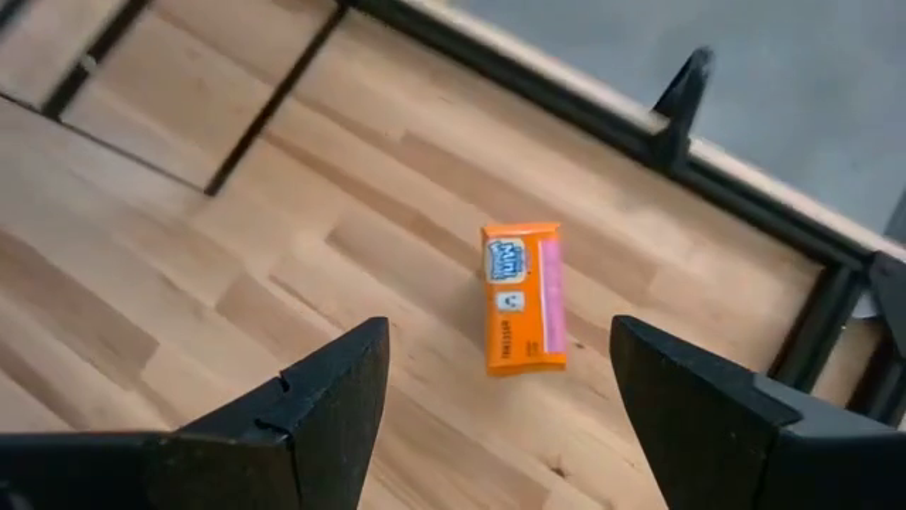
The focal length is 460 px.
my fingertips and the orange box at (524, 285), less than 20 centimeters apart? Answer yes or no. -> yes
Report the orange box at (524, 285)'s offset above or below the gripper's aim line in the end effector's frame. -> 3.7 centimeters down
